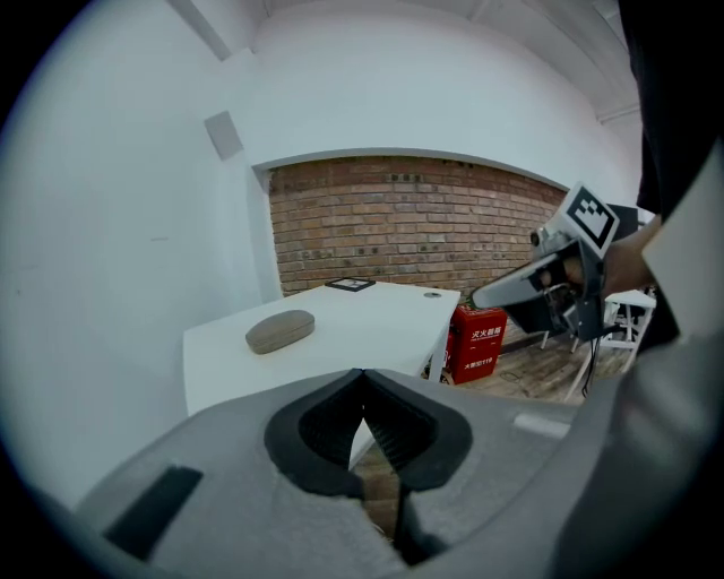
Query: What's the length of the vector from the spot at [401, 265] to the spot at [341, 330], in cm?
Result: 68.4 centimeters
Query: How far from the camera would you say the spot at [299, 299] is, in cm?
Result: 66.5 centimeters
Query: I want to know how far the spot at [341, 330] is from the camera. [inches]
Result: 16.2 inches
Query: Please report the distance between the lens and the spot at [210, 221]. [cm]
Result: 59.7 centimeters
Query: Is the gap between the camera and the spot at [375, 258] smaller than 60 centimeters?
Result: No
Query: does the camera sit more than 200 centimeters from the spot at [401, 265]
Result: No
